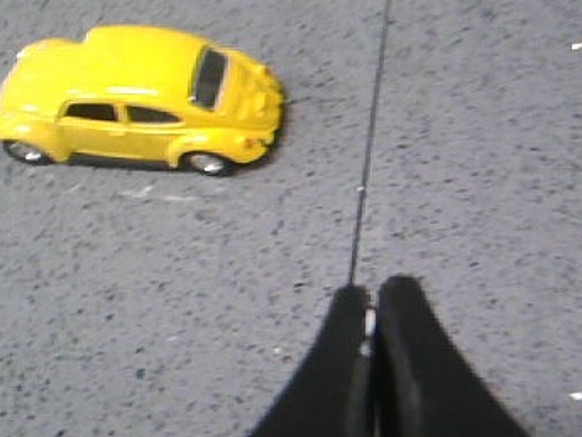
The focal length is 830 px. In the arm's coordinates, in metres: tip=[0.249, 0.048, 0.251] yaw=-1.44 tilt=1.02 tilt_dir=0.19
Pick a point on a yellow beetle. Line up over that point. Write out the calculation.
Yellow beetle: pixel (132, 90)
Going straight down, the gripper lands: below the picture
Offset right in the picture ≈ -0.098 m
Offset up in the picture ≈ 0.138 m
Picture right, in the arm's axes = (cos(yaw), sin(yaw)) = (cos(-1.44), sin(-1.44)) = (0.130, -0.991)
Picture up, in the arm's axes = (-sin(yaw), cos(yaw)) = (0.991, 0.130)
Move = offset right · picture right + offset up · picture up = -0.098 · (0.130, -0.991) + 0.138 · (0.991, 0.130) = (0.124, 0.115) m
Target = tip + move = (0.249, 0.048) + (0.124, 0.115) = (0.373, 0.163) m
Distance to move = √(0.124² + 0.115²) = 0.169 m
Lined up before moving (within 0.02 m)? 0.169 ≥ 0.02, so no
